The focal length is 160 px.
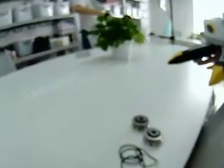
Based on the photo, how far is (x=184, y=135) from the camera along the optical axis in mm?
321

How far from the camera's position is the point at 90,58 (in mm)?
1119

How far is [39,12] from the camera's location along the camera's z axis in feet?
6.438

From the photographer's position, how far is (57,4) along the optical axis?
7.044 feet

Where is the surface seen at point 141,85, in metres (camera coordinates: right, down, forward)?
(0.113, 0.003, 0.597)

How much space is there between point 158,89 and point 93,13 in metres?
1.354

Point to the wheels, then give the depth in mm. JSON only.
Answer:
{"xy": [141, 121], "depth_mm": 344}

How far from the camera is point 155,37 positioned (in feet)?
7.179

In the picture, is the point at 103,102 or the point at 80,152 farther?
the point at 103,102

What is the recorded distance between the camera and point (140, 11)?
13.801 feet

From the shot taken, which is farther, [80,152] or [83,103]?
[83,103]

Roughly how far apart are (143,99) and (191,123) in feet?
0.567

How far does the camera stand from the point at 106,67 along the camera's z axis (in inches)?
33.49

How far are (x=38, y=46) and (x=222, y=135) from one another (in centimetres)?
245.6

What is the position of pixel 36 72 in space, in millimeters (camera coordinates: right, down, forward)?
(-462, -90, 904)

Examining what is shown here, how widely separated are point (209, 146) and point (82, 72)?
0.648 meters

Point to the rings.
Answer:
(132,158)

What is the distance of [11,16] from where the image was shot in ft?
5.557

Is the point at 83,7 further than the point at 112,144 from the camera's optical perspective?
Yes
